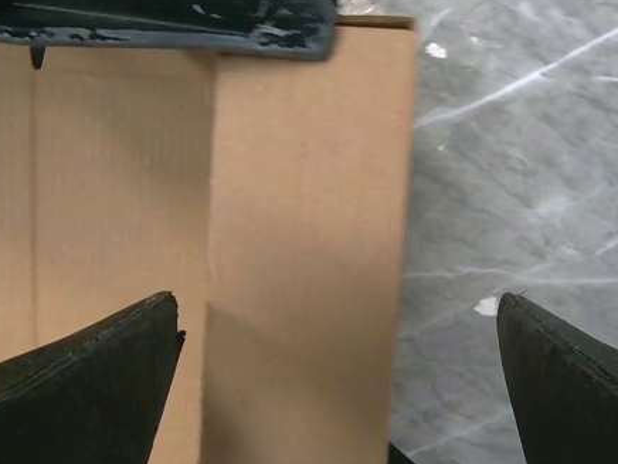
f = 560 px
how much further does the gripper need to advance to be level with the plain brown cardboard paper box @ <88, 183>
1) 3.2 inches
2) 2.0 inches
1
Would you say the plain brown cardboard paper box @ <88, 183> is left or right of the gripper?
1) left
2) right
1
